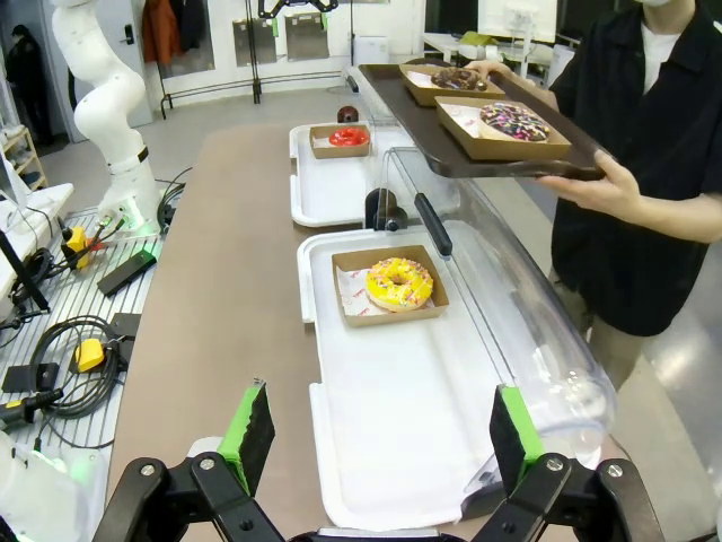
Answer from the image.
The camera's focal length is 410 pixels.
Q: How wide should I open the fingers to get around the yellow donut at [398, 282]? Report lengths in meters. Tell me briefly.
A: The estimated width of the yellow donut at [398, 282] is 0.090 meters.
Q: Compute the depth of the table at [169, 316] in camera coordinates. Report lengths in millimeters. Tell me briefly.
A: The distance between the lens and the table at [169, 316] is 565 millimeters.
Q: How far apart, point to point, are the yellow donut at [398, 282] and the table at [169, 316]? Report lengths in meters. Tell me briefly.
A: Going straight from the yellow donut at [398, 282] to the table at [169, 316] covers 0.342 meters.
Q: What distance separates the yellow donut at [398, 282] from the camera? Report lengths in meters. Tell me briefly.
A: The z-distance from the camera to the yellow donut at [398, 282] is 0.569 meters.
